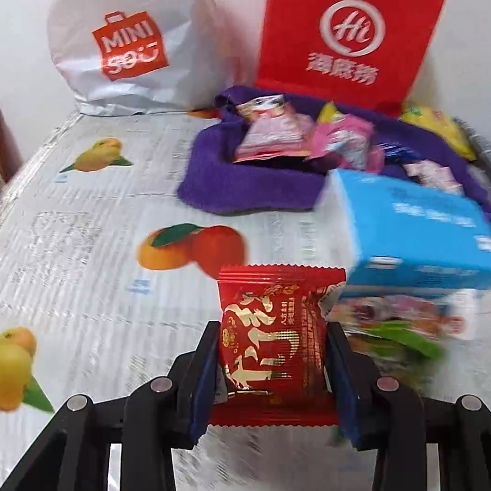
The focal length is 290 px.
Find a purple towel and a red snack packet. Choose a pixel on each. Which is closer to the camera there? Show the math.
Purple towel: at (216, 184), depth ~ 22.4 cm
Red snack packet: at (271, 346), depth ~ 9.6 cm
Compare the depths: 9.6 < 22.4
Answer: red snack packet
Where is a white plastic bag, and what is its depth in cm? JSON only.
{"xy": [135, 35], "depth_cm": 24.3}
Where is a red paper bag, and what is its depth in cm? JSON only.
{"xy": [349, 22], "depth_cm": 27.6}
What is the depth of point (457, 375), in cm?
17.5
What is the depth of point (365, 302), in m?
0.183
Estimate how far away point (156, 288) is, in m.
0.185
